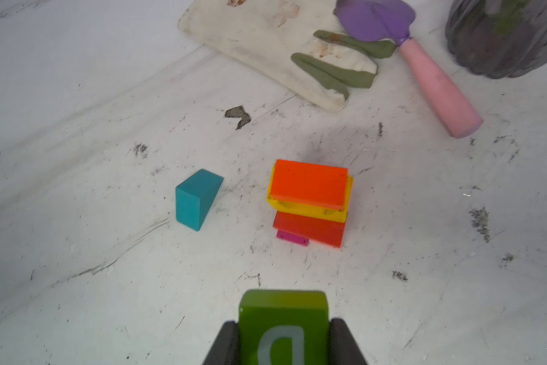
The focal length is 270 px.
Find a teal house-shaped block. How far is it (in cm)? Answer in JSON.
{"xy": [196, 203], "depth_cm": 26.1}
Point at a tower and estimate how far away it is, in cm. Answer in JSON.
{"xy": [309, 199], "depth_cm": 18.3}
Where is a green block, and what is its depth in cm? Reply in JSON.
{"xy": [283, 349], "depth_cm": 8.7}
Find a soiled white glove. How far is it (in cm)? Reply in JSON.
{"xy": [267, 28], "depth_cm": 32.4}
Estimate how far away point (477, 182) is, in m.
0.249
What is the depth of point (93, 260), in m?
0.290
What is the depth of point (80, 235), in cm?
30.1
